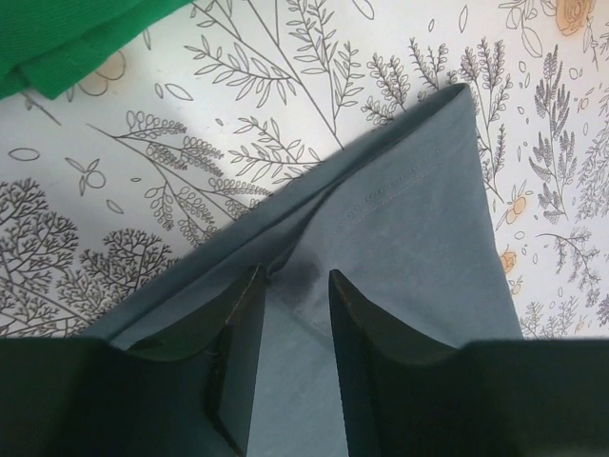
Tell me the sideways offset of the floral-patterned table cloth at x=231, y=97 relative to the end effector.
left: 2.2 cm
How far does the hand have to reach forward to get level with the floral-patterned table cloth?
3.7 cm
